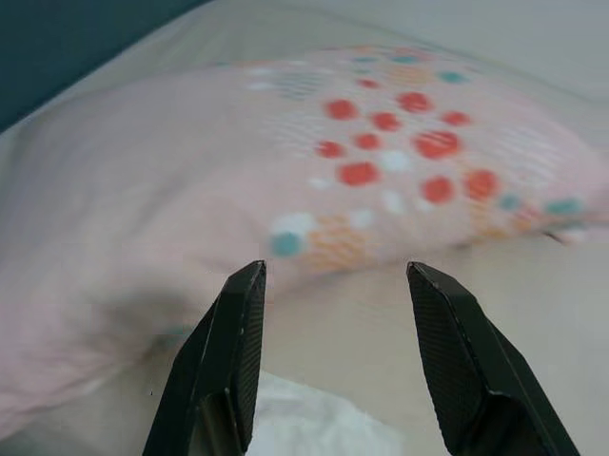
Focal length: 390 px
More than 5 centimeters between the camera and point (519,421)?
A: No
B: Yes
B
Check whether the distance from the camera to point (373,199) is below 63 centimeters.
A: Yes
B: No
A
As seen in the photo, which lies farther from the camera: point (447,179) or point (18,116)?
A: point (447,179)
B: point (18,116)
B
